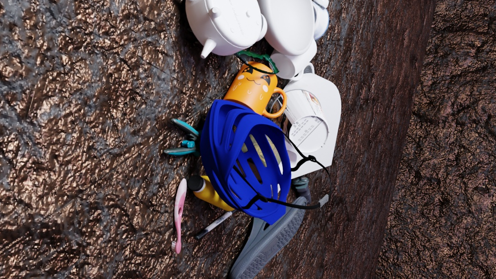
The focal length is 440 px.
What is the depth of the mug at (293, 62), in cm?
97.8
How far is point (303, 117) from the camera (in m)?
0.887
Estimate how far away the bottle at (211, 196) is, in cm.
82.1
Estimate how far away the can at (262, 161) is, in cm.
90.4
